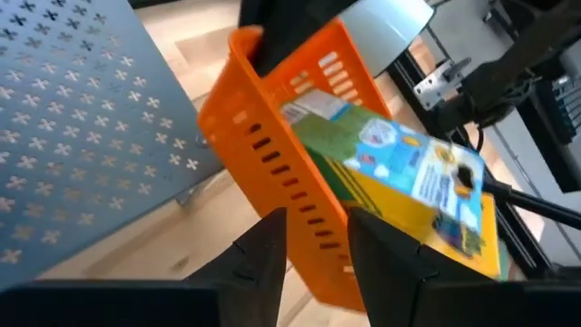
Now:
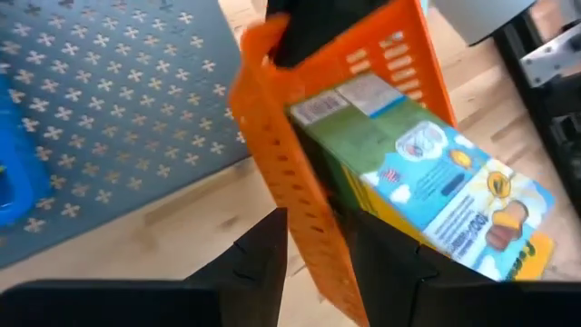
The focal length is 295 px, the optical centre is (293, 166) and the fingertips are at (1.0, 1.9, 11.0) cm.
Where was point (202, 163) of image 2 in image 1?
[156, 193]
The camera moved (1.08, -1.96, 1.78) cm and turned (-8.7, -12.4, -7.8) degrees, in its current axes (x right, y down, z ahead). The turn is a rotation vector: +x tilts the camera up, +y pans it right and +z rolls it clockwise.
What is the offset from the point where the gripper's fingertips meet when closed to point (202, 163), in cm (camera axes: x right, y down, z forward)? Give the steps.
Match in image 1: (156, 193)
Lens distortion: small
With the camera's turn undone = (156, 193) rotated by (8.7, 12.4, 7.8) degrees = (228, 134)
Shift in y = 134 − 163 = -29 px
Pixels from centre = 134 − 166 = -32 px
Depth = (focal length × move down − pixels from centre × move ahead) / shift = (295 × (-1.96) − (-32) × 1.78) / (-29) = (-578.2 − (-56.96)) / (-29) = -521.24 / (-29) = 18.0 cm
Right of the camera = (x − centre x) × depth / focal length = (202 − 293) × 18.0 / 295 = -5.6 cm
Down from the camera = (y − centre y) × depth / focal length = (163 − 166) × 18.0 / 295 = -0.2 cm
Offset = (right, down, depth) − fingertips = (-5.6, -0.2, 18.0) − (1.0, 1.9, 11.0) = (-6.6, -2.1, 7.0) cm
Between the fingers? no
